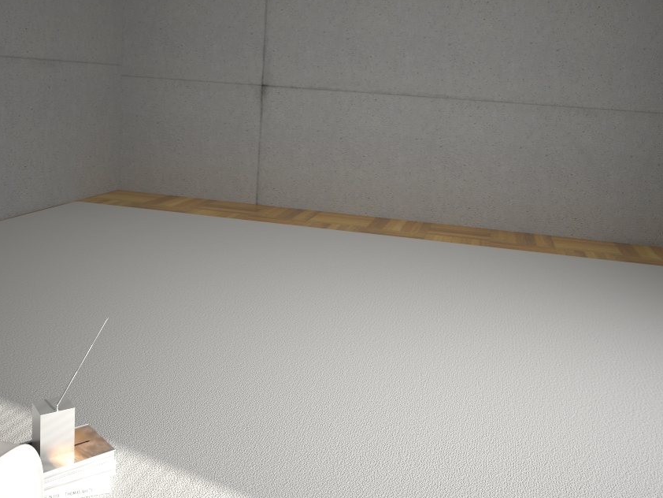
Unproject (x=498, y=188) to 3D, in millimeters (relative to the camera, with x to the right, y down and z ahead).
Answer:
(1427, -512, 5882)

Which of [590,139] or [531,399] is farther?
[590,139]

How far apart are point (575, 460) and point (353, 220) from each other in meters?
3.82

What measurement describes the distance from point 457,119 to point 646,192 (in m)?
1.65

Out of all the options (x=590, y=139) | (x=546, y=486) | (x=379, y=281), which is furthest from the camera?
(x=590, y=139)

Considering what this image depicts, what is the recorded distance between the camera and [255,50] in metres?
6.11

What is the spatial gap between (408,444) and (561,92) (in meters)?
4.10

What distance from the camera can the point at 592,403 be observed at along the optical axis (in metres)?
2.74

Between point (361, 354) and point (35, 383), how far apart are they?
129 cm

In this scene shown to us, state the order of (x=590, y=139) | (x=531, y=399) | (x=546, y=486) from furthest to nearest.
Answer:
(x=590, y=139), (x=531, y=399), (x=546, y=486)

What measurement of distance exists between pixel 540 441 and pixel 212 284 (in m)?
2.10

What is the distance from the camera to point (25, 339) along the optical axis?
303cm

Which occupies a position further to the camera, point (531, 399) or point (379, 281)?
point (379, 281)

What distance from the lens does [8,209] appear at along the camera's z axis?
17.2ft

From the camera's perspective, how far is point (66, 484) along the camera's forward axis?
77.6 inches

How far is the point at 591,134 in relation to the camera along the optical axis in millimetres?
5610

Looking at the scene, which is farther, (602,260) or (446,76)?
(446,76)

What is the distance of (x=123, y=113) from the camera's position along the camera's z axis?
257 inches

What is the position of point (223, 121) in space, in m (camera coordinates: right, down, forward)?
(-0.99, -1.17, 6.33)

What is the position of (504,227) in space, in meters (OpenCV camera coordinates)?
(1.48, -0.19, 5.94)

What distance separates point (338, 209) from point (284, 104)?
3.47 ft

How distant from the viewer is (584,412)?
267 cm

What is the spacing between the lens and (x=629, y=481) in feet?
7.30
